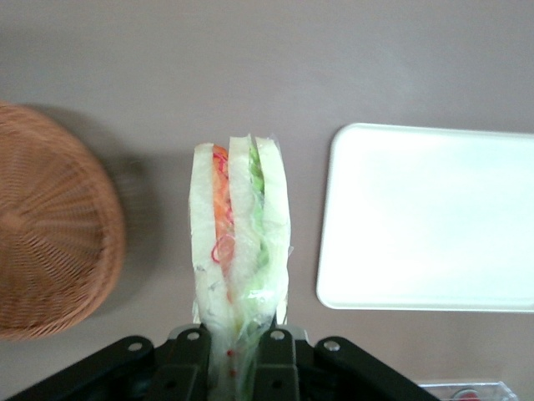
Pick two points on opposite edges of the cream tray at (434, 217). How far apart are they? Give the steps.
Actual span ≈ 27.0 cm
Edge pixels: (424, 310), (428, 128)
Span in pixels = √((428 - 424)² + (310 - 128)²) = 182 px
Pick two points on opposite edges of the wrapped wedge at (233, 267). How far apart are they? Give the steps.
Actual span ≈ 3.7 cm
Edge pixels: (193, 269), (287, 266)
Span in pixels = √((287 - 193)² + (269 - 266)²) = 94 px
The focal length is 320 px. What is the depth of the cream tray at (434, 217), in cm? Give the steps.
Distance = focal length · actual span / span in pixels = 320 · 27.0 / 182 = 47.5 cm
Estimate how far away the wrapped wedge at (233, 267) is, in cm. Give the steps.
Distance = focal length · actual span / span in pixels = 320 · 3.7 / 94 = 12.6 cm
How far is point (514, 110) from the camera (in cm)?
42.1
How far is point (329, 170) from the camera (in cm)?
42.9
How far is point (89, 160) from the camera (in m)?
0.359
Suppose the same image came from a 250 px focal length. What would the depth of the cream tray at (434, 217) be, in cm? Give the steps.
Distance = focal length · actual span / span in pixels = 250 · 27.0 / 182 = 37.1 cm
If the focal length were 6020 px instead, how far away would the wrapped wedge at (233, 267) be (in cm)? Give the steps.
Distance = focal length · actual span / span in pixels = 6020 · 3.7 / 94 = 237.0 cm
